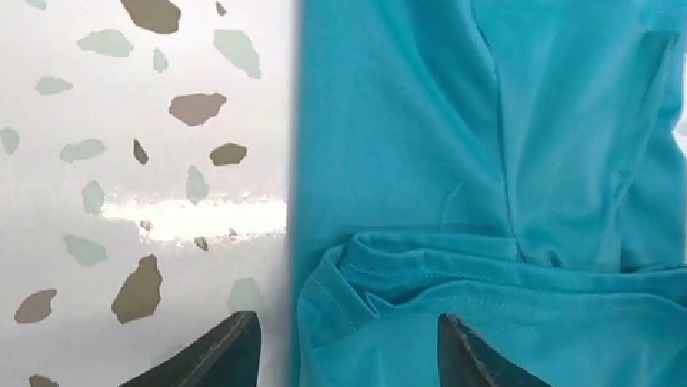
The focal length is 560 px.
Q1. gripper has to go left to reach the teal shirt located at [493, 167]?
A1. No

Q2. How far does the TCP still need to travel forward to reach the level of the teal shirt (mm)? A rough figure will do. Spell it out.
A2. One hundred thirteen millimetres

